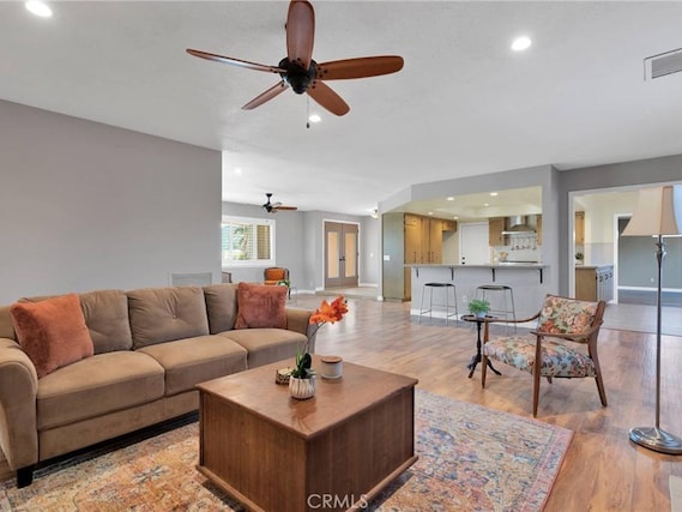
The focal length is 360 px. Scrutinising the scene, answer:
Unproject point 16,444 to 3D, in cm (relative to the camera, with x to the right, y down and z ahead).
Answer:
(-161, 93, 175)

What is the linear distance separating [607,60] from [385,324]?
448 cm

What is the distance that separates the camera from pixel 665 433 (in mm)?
2307

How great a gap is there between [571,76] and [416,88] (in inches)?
46.3

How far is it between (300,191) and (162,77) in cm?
509

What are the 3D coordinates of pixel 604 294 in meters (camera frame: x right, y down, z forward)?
(5.67, 0.82, 7.83)

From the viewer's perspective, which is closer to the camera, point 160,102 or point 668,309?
point 160,102

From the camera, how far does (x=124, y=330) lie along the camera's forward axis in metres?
2.69

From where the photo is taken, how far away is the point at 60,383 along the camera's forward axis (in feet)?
6.42

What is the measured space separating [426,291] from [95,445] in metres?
5.78

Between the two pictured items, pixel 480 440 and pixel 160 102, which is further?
pixel 160 102

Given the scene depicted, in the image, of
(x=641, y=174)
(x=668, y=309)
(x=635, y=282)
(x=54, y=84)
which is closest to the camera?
(x=54, y=84)

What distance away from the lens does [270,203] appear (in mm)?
8552

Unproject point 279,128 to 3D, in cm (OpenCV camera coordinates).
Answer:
(-69, -143, 402)

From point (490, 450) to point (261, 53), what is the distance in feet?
9.83

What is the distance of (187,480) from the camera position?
6.13 ft

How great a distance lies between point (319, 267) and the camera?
1137cm

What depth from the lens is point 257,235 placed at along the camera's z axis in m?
10.2

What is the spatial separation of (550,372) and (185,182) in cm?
444

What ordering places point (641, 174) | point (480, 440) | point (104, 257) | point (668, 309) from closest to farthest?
point (480, 440) → point (104, 257) → point (641, 174) → point (668, 309)

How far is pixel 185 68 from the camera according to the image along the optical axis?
2.72 meters

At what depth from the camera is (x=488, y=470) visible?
197 centimetres

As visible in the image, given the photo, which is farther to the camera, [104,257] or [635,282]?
[635,282]
